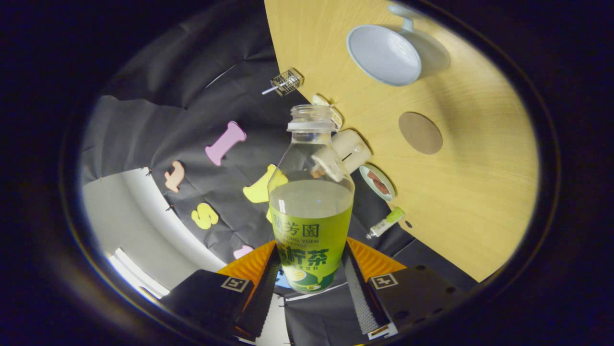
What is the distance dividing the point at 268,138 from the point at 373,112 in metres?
0.603

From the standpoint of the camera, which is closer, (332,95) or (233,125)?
(332,95)

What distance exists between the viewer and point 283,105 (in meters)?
0.774

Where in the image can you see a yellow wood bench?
[479, 192]

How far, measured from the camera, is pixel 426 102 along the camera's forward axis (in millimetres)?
181

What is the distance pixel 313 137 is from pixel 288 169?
0.096ft

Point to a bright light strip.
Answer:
(139,276)

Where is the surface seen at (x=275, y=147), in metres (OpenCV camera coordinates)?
(-0.198, -0.181, 0.828)

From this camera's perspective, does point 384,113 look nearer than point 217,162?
Yes

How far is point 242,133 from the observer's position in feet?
2.684

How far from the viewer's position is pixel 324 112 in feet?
0.316

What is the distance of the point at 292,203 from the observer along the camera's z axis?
9.1cm

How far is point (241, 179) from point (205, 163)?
12.24 inches

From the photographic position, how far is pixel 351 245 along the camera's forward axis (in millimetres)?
117

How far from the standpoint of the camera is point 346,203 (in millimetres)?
97

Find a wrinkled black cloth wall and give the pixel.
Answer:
[192,96]

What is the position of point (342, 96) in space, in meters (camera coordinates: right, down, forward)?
(0.110, -0.321, 0.468)

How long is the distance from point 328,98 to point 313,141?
1.945 ft

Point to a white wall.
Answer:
[124,216]

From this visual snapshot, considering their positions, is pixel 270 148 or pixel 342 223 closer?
pixel 342 223

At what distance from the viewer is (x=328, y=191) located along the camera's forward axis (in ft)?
0.305
